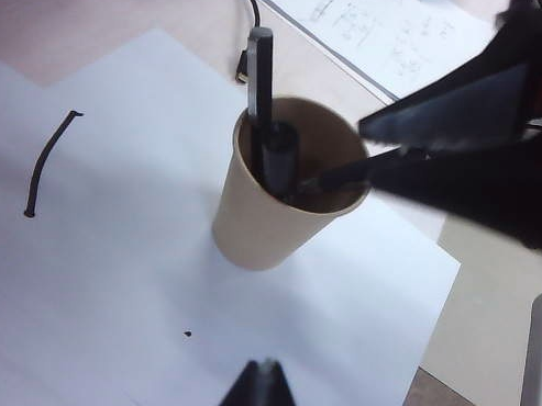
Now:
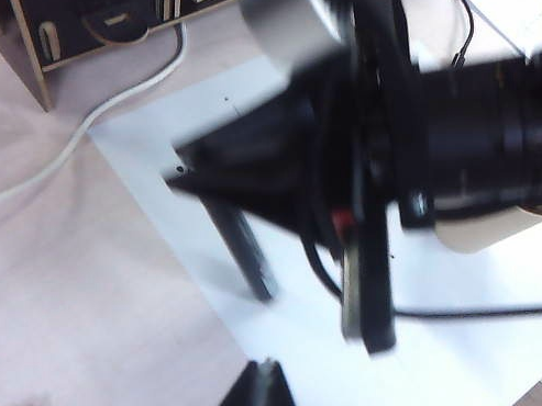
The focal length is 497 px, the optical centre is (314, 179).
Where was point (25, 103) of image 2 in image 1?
out of view
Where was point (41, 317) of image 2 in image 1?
out of view
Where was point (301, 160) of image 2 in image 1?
out of view
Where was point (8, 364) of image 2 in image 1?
out of view
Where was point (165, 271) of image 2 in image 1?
out of view
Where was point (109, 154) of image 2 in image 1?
out of view
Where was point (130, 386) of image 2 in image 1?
out of view
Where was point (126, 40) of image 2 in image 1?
out of view
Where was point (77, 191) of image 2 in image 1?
out of view
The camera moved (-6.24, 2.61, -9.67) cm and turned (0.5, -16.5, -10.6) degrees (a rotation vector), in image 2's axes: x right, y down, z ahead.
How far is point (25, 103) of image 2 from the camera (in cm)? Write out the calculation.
Same point in image 1: out of view, so can't triangulate
Depth ~ 36.1 cm
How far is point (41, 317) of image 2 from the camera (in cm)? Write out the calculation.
Same point in image 1: out of view, so can't triangulate
Depth ~ 29.6 cm
